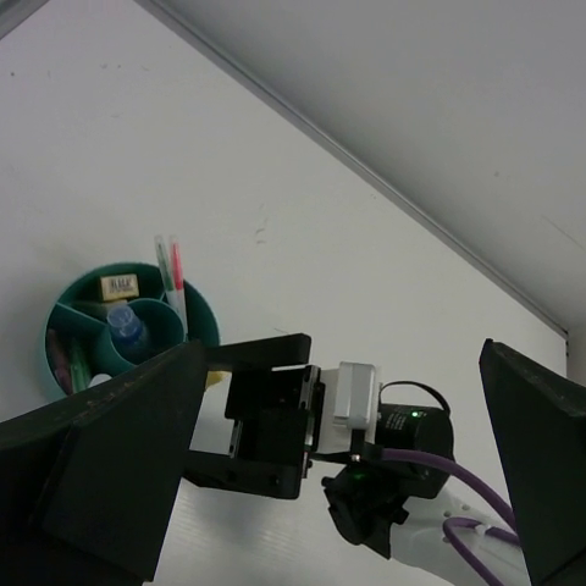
- Going 15 cm along the direction the fingers point: short of the small eraser still?
A: Yes B: No
- A
- Would the cup remain out ahead of the end effector after it moves 40 cm forward?
A: Yes B: No
- B
- side-to-side offset of the tube from fingertips
A: left by 18 cm B: right by 18 cm
- A
- What's the depth to the tube?
A: 20 cm B: 37 cm C: 66 cm
- B
- If I wanted my jaws lined up with the cup, how far would I slide sideways?
A: right by 14 cm B: left by 14 cm
- B
- can u tell if the small eraser is left or right of gripper
A: left B: right
- A
